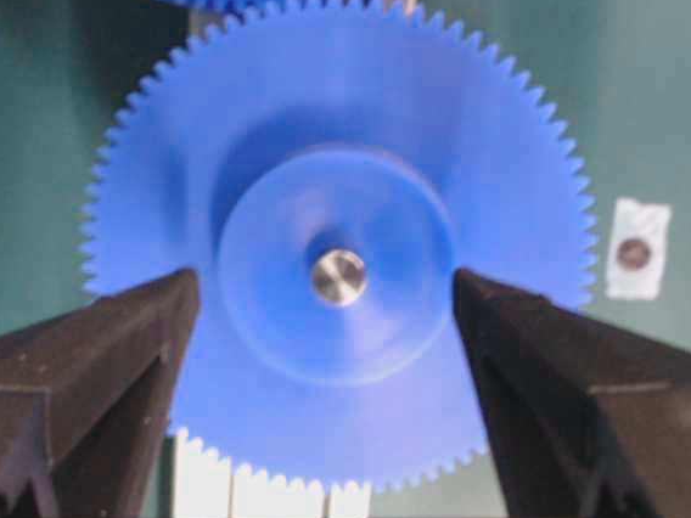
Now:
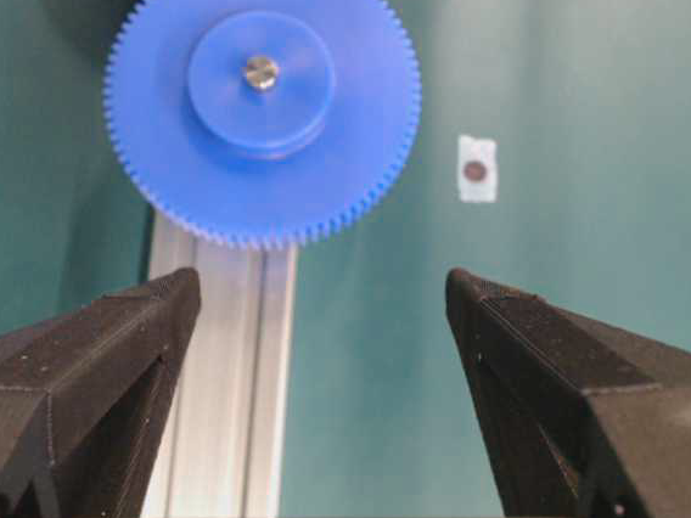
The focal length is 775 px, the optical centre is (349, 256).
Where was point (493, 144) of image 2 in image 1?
[666, 212]
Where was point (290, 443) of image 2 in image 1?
out of view
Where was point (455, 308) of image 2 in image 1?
on the gripper
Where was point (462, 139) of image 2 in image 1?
[623, 205]
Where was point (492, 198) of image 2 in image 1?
[652, 294]
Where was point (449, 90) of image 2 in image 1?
[611, 125]
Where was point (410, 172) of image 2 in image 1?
hidden
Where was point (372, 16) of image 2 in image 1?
[524, 134]
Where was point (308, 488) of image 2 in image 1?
out of view
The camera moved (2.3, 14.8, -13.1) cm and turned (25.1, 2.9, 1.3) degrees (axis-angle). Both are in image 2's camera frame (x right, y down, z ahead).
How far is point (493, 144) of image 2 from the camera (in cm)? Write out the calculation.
Same point in image 1: (666, 212)
Lens distortion: small
Without the rotation = (666, 212) rotated by (-25.1, -2.9, -1.3) degrees = (645, 557)
Parallax in y = 557 - 144 = 413 px
Pixels from centre = 557 - 256 = 301 px
Depth = (focal length * move down - pixels from centre * move ahead) / parallax = (775 * 14.8 - 301 * (-13.1)) / 413 = (11470 - (-3943.1)) / 413 = 15413.1 / 413 = 37.3 cm
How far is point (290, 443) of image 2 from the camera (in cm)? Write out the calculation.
Same point in image 1: out of view, so can't triangulate
Depth ≈ 33.3 cm
